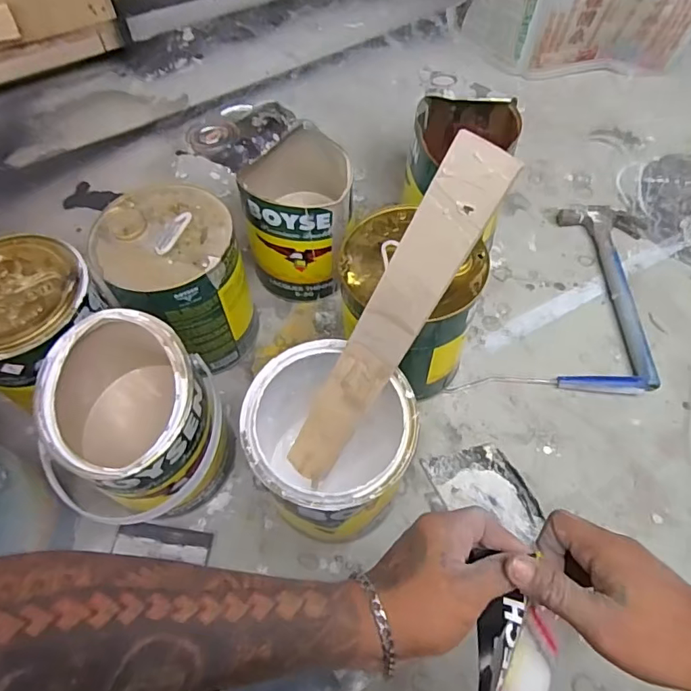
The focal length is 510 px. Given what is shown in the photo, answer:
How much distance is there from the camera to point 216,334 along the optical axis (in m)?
0.656

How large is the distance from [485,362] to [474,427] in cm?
10.7

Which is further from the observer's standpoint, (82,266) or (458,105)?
(458,105)

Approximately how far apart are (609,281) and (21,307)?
789mm

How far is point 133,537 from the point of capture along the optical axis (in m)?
0.605

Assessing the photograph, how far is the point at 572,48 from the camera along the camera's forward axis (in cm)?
102.0

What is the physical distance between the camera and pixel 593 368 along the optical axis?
0.727 m

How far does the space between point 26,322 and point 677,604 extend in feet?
1.945

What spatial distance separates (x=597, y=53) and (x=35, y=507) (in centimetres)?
123.3

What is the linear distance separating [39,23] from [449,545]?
113.7 cm

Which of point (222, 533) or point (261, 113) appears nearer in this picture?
point (222, 533)

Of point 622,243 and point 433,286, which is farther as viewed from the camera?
point 622,243

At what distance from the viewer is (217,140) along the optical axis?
0.655 meters

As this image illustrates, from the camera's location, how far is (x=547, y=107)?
100.4 centimetres

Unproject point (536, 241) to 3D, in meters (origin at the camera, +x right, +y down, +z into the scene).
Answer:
(0.315, -0.172, 0.840)

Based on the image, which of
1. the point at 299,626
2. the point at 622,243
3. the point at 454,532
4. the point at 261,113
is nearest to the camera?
the point at 299,626

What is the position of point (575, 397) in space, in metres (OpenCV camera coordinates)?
(0.315, 0.071, 0.697)

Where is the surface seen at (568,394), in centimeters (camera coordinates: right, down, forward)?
(30.7, 6.7, 69.9)

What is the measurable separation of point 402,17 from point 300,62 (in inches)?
11.35

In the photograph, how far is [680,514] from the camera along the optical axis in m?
0.618

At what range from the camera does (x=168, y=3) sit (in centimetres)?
115.2

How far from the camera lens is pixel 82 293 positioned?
547 millimetres

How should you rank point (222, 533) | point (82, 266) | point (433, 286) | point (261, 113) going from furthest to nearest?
point (261, 113)
point (222, 533)
point (82, 266)
point (433, 286)
